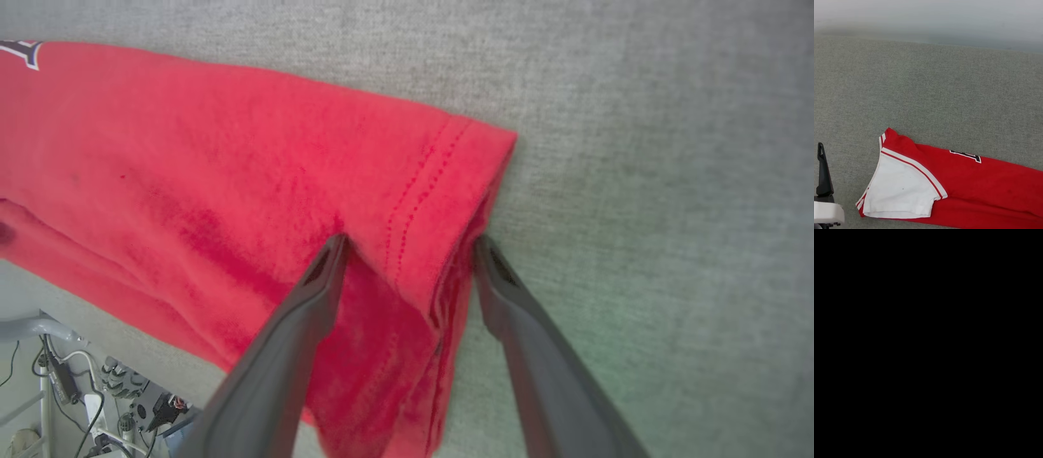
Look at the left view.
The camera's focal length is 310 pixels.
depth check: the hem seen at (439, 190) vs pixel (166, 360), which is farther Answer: The more distant is pixel (166, 360).
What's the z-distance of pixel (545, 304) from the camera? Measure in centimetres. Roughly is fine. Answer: Estimated at 9 cm.
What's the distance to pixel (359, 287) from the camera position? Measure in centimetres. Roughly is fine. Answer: 11 cm, roughly.
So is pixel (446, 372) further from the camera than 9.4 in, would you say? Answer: No
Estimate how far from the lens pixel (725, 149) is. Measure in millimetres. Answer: Its depth is about 74 mm.
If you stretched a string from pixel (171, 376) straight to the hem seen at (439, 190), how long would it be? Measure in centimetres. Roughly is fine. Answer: They're about 20 cm apart.
